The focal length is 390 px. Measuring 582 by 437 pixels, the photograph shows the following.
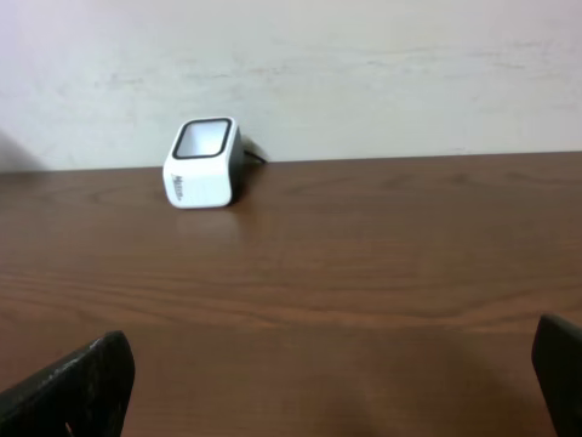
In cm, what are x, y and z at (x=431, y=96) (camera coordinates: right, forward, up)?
(20.0, 54.3, 17.3)

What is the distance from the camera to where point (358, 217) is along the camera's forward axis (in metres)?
0.46

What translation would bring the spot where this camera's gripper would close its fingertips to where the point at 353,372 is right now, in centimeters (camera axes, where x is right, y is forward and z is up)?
(3.8, 18.8, -7.7)

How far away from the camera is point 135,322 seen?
36.2cm

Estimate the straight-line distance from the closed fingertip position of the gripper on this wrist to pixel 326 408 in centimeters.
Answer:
19.2

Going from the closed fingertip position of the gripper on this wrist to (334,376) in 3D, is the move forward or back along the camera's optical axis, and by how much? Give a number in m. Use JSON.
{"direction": "forward", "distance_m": 0.188}

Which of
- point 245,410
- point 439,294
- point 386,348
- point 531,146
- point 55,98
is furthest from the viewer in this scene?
point 55,98

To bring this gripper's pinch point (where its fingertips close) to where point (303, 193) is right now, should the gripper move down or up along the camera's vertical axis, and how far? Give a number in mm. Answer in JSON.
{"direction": "up", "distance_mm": 68}

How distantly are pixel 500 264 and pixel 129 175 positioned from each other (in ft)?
1.88

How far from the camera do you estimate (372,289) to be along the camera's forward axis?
35.3cm

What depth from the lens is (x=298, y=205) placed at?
0.51 metres

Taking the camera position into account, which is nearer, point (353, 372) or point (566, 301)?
point (353, 372)

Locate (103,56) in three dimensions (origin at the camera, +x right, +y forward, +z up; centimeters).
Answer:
(-27.9, 61.0, 24.3)

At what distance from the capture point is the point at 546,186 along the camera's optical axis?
0.46 metres

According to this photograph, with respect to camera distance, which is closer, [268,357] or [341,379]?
[341,379]

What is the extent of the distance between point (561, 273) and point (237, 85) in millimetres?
481

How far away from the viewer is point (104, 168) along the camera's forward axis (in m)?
0.71

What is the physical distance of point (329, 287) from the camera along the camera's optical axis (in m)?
0.36

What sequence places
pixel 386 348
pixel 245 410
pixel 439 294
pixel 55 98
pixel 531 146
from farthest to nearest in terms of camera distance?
pixel 55 98 > pixel 531 146 > pixel 439 294 > pixel 386 348 > pixel 245 410

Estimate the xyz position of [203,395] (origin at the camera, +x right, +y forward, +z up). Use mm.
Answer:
(-62, 287, -126)

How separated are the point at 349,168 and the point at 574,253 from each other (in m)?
0.31

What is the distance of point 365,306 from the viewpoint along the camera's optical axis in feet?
1.10

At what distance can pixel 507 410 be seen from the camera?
238 mm

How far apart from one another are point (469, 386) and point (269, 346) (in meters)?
0.15

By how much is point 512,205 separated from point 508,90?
0.19 metres

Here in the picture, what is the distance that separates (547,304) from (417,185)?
0.784ft

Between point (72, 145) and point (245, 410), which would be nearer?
point (245, 410)
